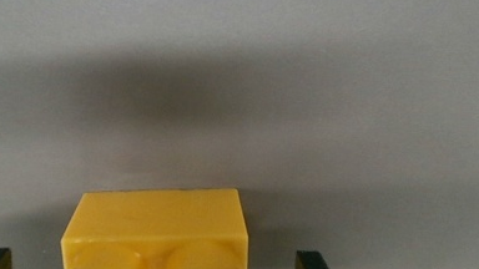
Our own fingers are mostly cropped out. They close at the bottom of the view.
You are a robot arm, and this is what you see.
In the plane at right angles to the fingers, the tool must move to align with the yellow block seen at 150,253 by 0.002 meters left and 0.005 meters up.
